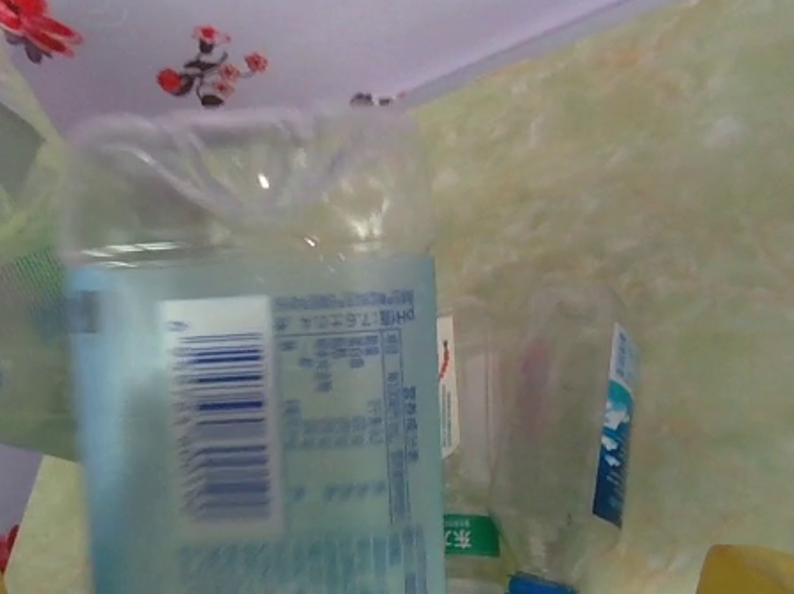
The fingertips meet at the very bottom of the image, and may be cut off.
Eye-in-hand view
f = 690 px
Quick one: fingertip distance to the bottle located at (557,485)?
approximately 25.2 cm
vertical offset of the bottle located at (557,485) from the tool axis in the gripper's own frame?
down: 13.2 cm
